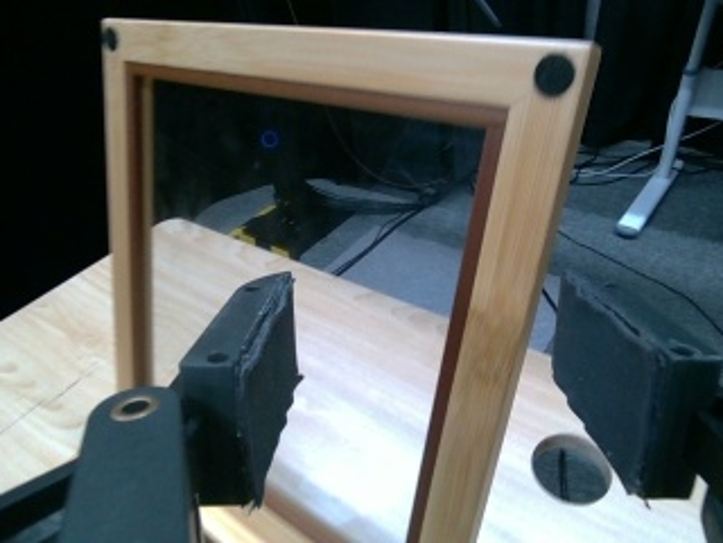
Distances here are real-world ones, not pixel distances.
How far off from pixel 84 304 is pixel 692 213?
67.15 inches

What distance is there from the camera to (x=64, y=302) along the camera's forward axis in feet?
1.769

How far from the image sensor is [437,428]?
0.530ft

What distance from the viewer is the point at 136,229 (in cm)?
25.3

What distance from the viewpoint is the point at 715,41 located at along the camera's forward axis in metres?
1.529

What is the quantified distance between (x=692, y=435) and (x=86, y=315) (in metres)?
0.558

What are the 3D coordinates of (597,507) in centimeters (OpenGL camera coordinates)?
(14.6, -14.6, -29.6)

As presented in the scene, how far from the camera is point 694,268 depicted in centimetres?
134.3

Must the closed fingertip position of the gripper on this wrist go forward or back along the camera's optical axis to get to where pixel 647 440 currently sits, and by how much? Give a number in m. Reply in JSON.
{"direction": "back", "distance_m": 0.043}

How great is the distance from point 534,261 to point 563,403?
0.875 ft

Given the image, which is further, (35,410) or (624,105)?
(624,105)

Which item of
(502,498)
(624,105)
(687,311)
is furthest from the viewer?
(624,105)

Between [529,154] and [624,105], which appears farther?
[624,105]

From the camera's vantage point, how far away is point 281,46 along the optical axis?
0.547 feet

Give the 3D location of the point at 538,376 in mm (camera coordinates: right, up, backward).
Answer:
(139, -82, -377)

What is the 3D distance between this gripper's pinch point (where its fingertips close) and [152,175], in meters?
0.178

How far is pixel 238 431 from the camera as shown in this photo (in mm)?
70

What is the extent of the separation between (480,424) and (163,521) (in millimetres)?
119

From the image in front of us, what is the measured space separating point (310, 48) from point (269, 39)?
0.72 inches

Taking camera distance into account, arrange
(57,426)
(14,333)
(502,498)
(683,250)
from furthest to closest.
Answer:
(683,250) > (14,333) > (57,426) > (502,498)

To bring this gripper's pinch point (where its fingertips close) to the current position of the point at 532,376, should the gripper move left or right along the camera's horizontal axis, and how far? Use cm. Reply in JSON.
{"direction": "right", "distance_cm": 11.9}

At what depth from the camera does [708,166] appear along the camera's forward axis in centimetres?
171.3

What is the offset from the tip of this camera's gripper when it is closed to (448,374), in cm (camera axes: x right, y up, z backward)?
(1.3, -2.6, -4.2)

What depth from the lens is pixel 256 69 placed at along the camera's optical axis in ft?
0.575

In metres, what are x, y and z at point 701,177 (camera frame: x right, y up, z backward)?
(1.208, 0.333, -1.675)

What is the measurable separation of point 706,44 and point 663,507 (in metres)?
1.521

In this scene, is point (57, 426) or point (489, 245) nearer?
point (489, 245)
